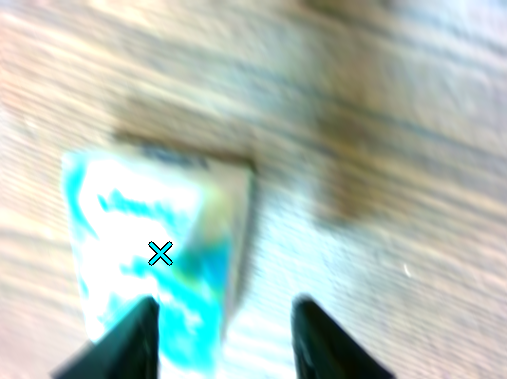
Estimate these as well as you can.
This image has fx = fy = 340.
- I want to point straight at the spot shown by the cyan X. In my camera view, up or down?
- Up.
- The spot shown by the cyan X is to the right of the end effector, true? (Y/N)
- N.
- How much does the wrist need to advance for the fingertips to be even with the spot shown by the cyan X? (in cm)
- 1 cm.
